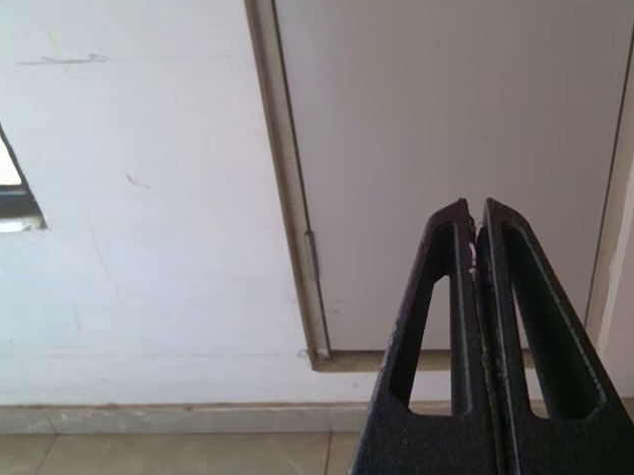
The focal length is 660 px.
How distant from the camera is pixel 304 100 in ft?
3.247

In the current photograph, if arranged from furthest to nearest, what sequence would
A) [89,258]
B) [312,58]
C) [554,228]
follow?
[89,258] → [554,228] → [312,58]

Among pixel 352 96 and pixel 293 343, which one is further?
pixel 293 343

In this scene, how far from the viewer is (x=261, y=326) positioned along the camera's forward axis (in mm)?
1242

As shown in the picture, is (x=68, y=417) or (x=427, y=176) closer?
(x=427, y=176)

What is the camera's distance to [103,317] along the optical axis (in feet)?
4.201

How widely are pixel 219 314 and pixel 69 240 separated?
278 millimetres

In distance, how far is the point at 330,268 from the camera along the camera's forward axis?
3.865ft

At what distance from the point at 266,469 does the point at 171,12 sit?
0.871 metres

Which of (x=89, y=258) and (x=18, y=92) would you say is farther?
(x=89, y=258)

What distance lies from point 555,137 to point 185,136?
55.6 cm

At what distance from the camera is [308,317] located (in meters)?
1.243

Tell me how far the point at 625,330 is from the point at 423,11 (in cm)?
68.1

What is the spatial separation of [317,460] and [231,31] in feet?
2.748

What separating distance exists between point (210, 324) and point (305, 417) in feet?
0.939

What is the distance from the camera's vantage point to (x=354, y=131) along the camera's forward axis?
1.008m

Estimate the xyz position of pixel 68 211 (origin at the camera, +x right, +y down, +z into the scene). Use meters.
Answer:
(-0.398, -0.042, 1.137)

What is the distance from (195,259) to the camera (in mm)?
1165

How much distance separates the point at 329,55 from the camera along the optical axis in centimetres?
94.4

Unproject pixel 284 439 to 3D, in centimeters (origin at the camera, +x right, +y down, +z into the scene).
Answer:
(-6.6, 41.6, 137.0)

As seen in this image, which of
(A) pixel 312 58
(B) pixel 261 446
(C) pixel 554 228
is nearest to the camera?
(A) pixel 312 58

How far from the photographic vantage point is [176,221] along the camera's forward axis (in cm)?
111.9

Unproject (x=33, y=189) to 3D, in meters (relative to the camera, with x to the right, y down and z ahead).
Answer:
(-0.445, -0.076, 1.123)
